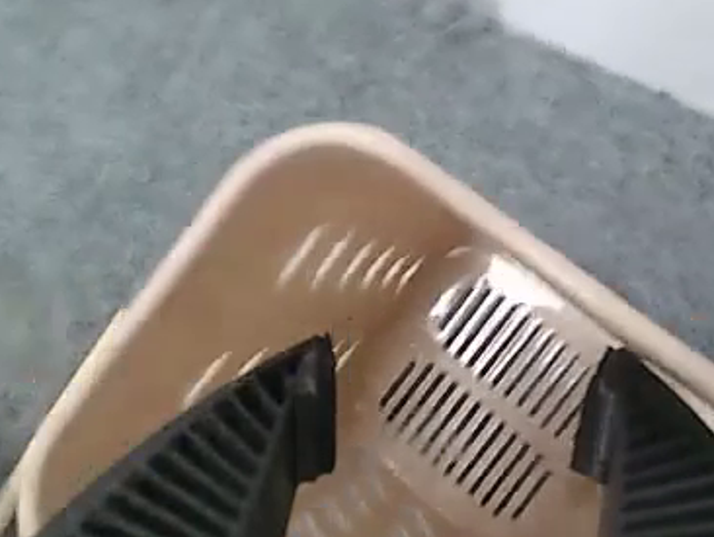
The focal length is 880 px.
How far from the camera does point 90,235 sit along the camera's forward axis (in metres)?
0.299

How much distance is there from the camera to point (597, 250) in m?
0.299

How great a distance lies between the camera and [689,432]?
0.111 meters

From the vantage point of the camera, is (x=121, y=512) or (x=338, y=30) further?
(x=338, y=30)

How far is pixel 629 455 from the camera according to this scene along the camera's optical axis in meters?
0.107

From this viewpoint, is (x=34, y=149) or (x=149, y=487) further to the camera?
(x=34, y=149)

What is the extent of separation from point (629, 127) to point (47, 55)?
21.8 centimetres

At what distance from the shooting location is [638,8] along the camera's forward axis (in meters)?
0.313

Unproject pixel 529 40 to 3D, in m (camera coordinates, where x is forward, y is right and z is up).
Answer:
(0.339, 0.067, 0.089)

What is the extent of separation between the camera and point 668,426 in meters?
0.112

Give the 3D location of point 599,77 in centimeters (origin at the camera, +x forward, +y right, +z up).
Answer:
(33.1, 9.2, 7.2)

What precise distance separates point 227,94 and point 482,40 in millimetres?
100

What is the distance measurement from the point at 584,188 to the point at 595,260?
0.028 metres

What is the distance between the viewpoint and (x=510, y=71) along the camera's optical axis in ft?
1.088

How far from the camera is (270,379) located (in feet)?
0.406

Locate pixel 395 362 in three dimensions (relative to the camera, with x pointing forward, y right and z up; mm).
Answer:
(274, 12, -29)

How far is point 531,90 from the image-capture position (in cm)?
32.7

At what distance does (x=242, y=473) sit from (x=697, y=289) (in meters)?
0.228

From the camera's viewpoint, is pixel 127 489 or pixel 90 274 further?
pixel 90 274

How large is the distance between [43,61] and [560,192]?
19.7 centimetres

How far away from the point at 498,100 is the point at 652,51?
0.059 metres
